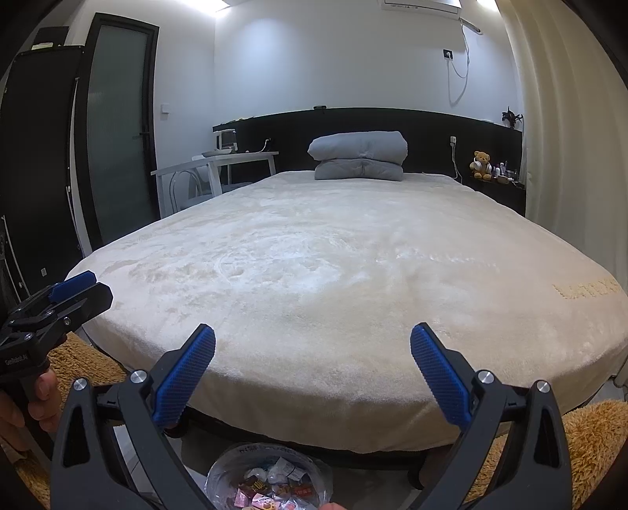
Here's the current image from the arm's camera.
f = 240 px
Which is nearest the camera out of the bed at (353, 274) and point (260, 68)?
the bed at (353, 274)
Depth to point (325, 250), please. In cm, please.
around 44.5 cm
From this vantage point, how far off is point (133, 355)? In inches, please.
around 11.8 in
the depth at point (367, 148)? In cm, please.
around 146.8 cm
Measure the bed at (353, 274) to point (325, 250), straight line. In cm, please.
around 10.5 cm
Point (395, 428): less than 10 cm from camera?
no
